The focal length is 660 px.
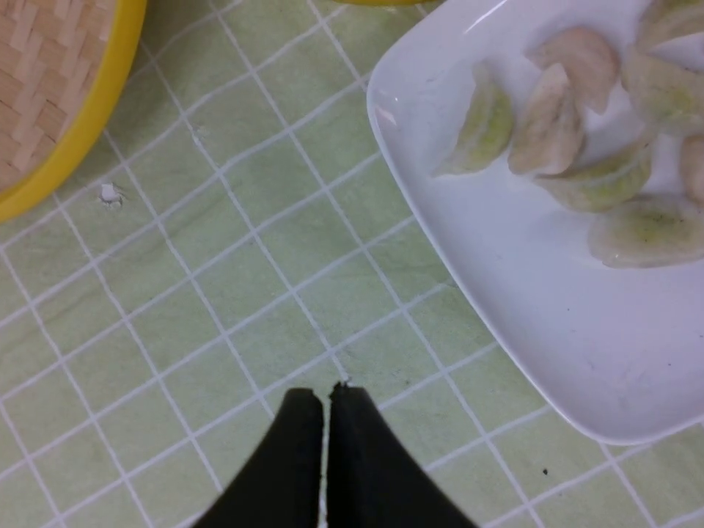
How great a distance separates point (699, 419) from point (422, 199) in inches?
6.52

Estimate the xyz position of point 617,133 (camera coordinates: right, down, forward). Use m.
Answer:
(0.132, -0.065, 0.341)

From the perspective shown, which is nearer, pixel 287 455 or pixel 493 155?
pixel 287 455

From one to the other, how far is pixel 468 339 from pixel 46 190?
0.23 m

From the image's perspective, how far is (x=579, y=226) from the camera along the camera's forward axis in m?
0.34

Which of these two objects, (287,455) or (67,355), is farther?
(67,355)

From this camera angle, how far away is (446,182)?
1.155 ft

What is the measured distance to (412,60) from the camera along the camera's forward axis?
0.34m

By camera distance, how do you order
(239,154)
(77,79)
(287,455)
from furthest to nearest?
1. (239,154)
2. (77,79)
3. (287,455)

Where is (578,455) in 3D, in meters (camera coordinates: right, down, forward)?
(0.115, 0.097, 0.346)

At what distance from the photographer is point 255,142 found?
375 millimetres

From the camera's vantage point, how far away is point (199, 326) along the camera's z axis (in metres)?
0.38

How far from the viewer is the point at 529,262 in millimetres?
347

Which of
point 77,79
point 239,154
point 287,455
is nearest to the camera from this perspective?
point 287,455

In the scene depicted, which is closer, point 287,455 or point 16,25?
point 287,455

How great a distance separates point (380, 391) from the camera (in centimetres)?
36.1

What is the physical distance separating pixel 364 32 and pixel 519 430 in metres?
0.23

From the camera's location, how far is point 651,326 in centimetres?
33.8

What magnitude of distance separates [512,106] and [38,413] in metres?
0.32

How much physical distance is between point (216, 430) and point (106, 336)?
8.7cm

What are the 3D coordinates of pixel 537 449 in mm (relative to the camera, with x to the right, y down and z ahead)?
(96, 96, 349)

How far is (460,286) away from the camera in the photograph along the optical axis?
337 millimetres

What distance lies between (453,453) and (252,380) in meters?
0.12
